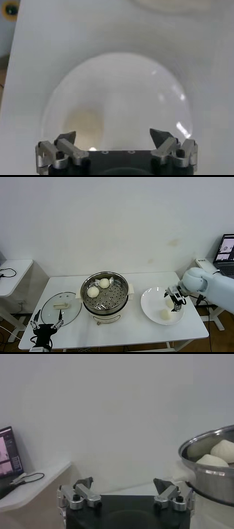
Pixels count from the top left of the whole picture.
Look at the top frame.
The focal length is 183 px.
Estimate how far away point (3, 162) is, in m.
0.344
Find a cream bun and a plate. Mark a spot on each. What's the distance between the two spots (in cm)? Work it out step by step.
Cream bun: at (84, 125), depth ≈ 37.1 cm
Plate: at (149, 86), depth ≈ 39.0 cm
Difference in the image plane ≈ 15.9 cm
Depth difference = 39.0 − 37.1 = 1.9 cm
Straight-line distance = √(difference in the image plane² + depth difference²) = √(15.9² + 1.9²) = 16.0 cm
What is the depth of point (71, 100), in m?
0.359
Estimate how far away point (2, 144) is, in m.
0.343
